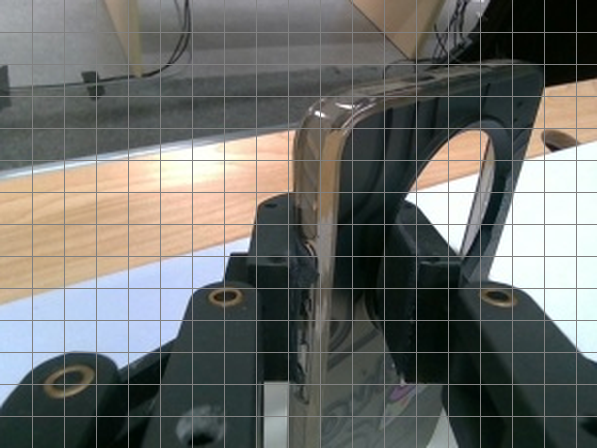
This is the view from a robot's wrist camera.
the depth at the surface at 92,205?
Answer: Looks like 27 centimeters.
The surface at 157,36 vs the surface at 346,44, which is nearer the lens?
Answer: The surface at 157,36 is nearer the lens.
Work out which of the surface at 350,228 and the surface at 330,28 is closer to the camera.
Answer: That's the surface at 350,228.
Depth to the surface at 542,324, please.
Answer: It's about 7 centimeters away.
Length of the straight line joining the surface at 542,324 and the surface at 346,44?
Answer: About 197 centimeters.
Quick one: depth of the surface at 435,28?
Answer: It's about 192 centimeters away.
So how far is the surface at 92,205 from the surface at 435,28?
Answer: Just about 200 centimeters.
